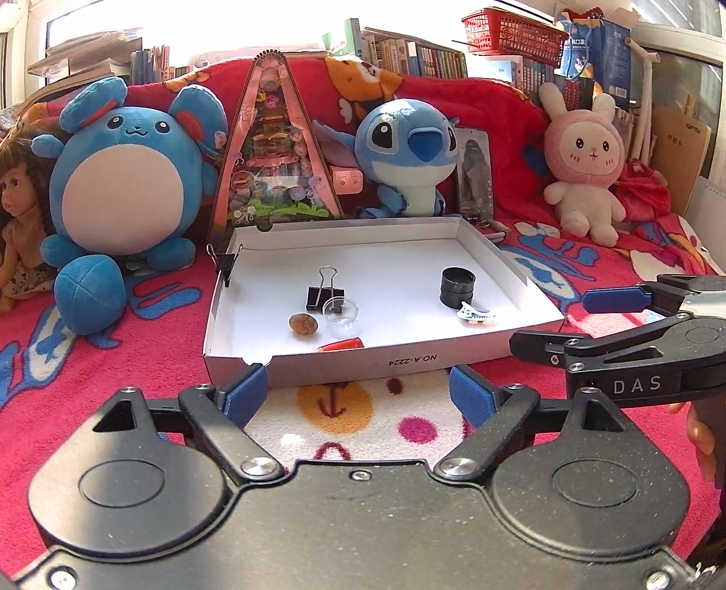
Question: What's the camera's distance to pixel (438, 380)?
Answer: 9.8 inches.

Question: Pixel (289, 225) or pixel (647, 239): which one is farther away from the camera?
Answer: Pixel (647, 239).

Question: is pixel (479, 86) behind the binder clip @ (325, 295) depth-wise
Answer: Yes.

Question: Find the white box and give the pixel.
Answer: (499, 347)

